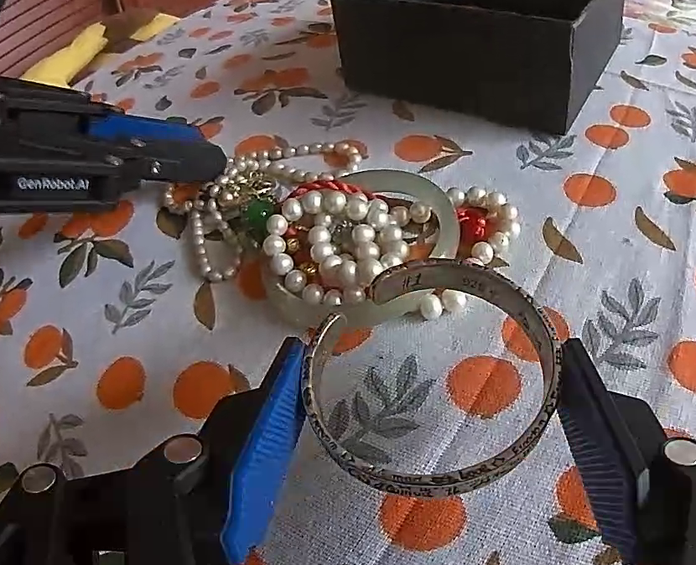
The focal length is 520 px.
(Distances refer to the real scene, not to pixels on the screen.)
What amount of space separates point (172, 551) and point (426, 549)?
76mm

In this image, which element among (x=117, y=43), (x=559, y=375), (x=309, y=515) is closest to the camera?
(x=559, y=375)

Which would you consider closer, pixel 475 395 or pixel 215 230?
pixel 475 395

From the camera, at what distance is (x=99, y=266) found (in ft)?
0.694

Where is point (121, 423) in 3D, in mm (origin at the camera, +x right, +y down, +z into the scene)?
(-76, 48, 157)

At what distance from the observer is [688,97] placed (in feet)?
0.725

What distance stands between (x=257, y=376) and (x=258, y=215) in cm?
7.0

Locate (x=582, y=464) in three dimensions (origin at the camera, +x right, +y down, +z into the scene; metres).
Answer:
(0.044, 0.037, 0.089)

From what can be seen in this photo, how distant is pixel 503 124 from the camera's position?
0.748 feet

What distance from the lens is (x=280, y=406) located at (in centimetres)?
10.1

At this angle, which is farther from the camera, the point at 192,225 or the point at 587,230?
the point at 192,225

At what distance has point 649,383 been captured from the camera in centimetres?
13.0

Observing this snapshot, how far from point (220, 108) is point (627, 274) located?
0.236 meters

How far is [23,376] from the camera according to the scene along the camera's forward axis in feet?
0.579

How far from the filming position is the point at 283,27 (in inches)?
14.35

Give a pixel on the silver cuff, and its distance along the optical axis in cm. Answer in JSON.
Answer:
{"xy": [436, 395], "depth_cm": 14.5}

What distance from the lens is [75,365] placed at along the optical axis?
0.176m

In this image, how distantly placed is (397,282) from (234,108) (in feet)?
0.646
